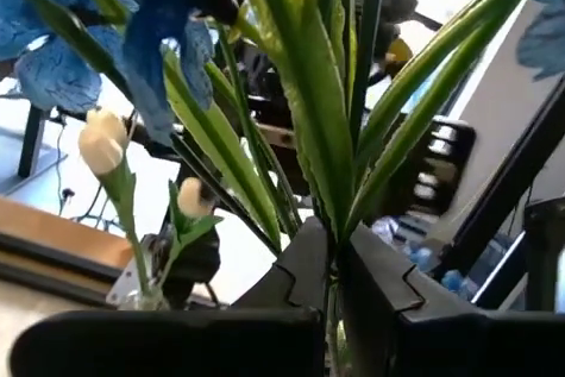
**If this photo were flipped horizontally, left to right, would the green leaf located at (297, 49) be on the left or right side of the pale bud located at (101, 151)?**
left

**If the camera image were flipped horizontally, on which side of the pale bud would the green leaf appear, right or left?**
left

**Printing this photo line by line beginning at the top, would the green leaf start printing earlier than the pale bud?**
yes

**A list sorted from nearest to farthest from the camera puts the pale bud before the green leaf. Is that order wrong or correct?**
wrong

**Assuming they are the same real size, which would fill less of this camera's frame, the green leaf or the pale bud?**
the pale bud

